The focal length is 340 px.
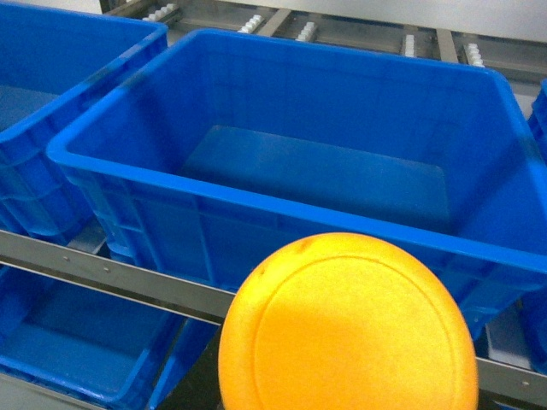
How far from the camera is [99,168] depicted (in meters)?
0.274

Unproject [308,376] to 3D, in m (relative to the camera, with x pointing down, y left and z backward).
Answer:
(0.033, -0.006, -0.070)

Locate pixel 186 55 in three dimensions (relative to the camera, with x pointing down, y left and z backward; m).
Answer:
(-0.218, 0.127, -0.469)

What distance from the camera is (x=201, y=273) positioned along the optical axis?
0.368 metres

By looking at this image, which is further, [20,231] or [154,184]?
[20,231]

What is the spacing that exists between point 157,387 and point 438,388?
0.715 metres

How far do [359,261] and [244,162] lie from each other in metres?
0.476

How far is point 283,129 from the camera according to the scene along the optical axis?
0.570 metres

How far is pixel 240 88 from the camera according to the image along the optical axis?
1.760 ft

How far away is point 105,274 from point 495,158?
0.473 meters

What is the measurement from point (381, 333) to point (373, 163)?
0.498 metres

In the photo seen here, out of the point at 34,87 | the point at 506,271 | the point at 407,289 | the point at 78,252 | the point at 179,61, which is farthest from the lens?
the point at 34,87

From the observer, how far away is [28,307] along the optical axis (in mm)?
879

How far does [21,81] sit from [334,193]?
2.070 feet

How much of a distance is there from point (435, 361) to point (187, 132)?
0.502 meters

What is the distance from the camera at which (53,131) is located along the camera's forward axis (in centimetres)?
35.1

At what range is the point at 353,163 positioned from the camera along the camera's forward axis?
21.32 inches

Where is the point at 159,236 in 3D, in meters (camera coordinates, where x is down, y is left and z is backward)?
(0.021, 0.117, -0.334)

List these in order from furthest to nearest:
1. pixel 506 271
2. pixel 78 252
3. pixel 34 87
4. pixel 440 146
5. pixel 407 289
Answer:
pixel 34 87
pixel 440 146
pixel 78 252
pixel 506 271
pixel 407 289

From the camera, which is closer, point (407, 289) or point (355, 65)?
point (407, 289)

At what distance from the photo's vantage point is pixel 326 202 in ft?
1.605

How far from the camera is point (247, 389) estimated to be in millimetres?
68
